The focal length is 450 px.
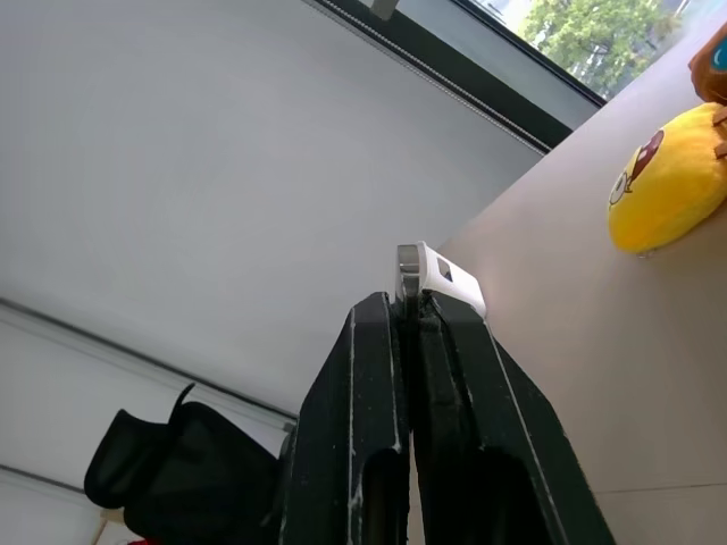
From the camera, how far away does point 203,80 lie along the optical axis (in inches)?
31.46

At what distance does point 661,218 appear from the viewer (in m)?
0.27

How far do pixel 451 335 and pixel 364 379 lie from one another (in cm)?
1.7

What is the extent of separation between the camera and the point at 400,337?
79 mm

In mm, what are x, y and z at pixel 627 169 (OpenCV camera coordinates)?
(177, -69, 291)

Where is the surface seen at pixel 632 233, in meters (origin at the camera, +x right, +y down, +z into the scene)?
(0.176, -0.027, 0.284)

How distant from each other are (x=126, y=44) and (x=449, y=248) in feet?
2.17

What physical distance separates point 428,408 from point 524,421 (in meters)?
0.01

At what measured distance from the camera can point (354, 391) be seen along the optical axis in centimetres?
6.2

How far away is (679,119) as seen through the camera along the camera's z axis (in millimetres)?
273

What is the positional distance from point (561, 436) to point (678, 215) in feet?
0.87

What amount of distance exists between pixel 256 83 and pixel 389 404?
0.83 meters

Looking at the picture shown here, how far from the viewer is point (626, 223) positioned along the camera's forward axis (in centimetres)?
28.5

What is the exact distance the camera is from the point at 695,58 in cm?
29.1

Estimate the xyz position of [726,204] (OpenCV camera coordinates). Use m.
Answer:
(0.221, -0.042, 0.266)

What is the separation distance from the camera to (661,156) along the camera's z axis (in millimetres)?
266

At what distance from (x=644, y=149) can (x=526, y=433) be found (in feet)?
0.97

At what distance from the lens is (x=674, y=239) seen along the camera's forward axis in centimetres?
28.2
